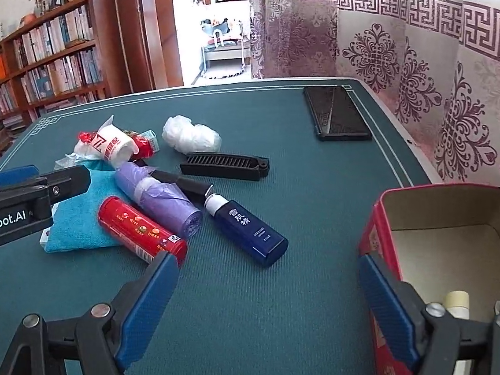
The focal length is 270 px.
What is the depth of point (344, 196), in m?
0.278
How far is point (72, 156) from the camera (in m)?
0.311
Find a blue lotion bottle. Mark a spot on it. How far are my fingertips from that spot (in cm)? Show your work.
Where the fingertips would meet: pixel (270, 257), depth ~ 12.9 cm
Blue lotion bottle: pixel (254, 235), depth ~ 22.0 cm
Ahead = object depth - fingertip depth = 22.0 - 12.9 = 9.1 cm
Right of the fingertips ~ -1.2 cm
Down from the fingertips ~ 0.7 cm
Straight-line distance = sqrt(ahead**2 + right**2 + down**2) = sqrt(9.1**2 + (-1.2)**2 + 0.7**2) = 9.2 cm
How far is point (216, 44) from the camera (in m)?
2.889
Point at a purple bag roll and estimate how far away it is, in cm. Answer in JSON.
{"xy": [163, 202], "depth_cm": 23.6}
